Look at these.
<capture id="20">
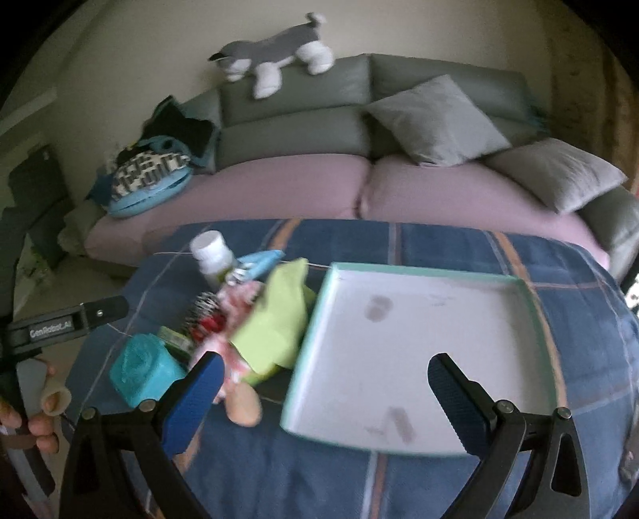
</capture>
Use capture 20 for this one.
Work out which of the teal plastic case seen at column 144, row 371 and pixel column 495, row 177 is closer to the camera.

teal plastic case seen at column 144, row 371

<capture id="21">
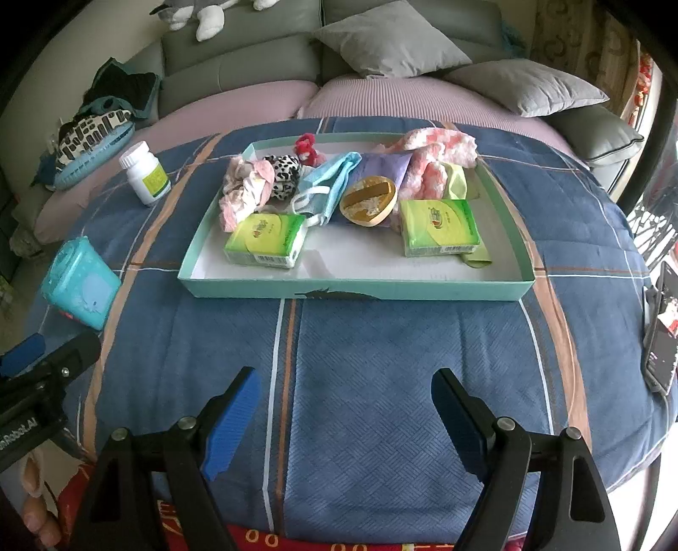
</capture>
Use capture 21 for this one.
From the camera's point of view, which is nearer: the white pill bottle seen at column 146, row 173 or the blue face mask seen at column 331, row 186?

blue face mask

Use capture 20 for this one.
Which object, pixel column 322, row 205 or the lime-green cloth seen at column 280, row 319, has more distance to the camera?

pixel column 322, row 205

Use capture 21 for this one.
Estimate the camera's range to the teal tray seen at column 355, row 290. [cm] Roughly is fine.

18

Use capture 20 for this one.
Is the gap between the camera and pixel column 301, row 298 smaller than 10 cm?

No.

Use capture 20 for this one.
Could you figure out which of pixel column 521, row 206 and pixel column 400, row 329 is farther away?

pixel column 521, row 206

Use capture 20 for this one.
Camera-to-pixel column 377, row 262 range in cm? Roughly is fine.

37

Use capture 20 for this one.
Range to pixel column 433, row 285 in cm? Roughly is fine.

31

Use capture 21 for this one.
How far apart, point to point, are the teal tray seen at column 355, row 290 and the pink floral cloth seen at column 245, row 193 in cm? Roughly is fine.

13

